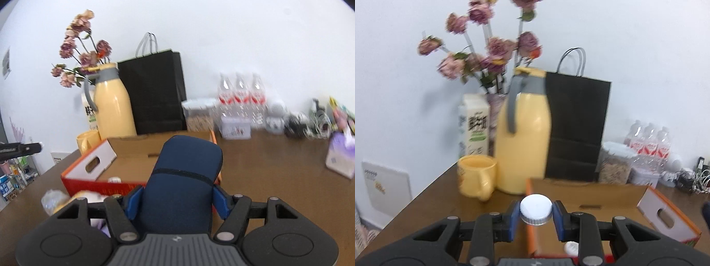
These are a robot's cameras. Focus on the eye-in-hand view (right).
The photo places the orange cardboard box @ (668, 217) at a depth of 35.1 cm.
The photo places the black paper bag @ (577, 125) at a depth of 56.7 cm.
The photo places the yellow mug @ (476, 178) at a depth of 41.7 cm.
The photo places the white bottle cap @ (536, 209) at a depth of 13.5 cm.
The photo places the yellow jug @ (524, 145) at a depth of 44.8 cm.
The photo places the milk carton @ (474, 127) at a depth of 51.9 cm.
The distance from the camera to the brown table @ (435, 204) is 38.1 cm.
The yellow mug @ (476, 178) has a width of 9.3 cm.
